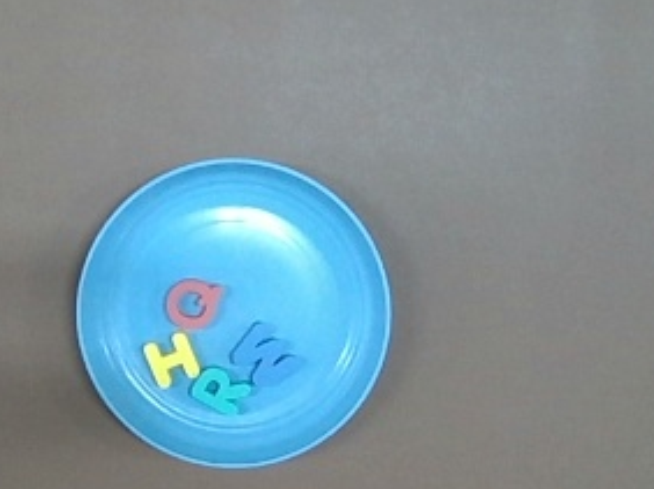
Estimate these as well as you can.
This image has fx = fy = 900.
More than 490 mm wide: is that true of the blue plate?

No.

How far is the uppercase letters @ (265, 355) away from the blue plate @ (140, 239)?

111 mm.

